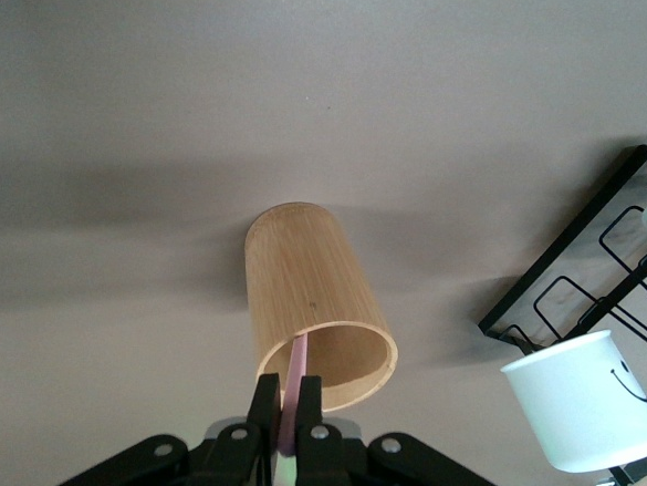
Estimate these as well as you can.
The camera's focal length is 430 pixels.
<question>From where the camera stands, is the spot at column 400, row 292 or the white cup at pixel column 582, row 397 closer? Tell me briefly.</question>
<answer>The white cup at pixel column 582, row 397 is closest.</answer>
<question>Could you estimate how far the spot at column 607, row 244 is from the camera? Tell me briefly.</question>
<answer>Maybe 0.41 metres.</answer>
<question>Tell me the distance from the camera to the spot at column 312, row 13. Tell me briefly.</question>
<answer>Somewhere near 0.25 metres.</answer>
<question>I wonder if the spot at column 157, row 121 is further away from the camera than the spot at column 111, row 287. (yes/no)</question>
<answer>No</answer>
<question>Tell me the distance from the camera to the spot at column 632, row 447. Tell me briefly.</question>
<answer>About 0.30 metres from the camera.</answer>
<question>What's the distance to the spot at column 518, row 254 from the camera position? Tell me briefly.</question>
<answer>Depth: 0.41 metres.</answer>
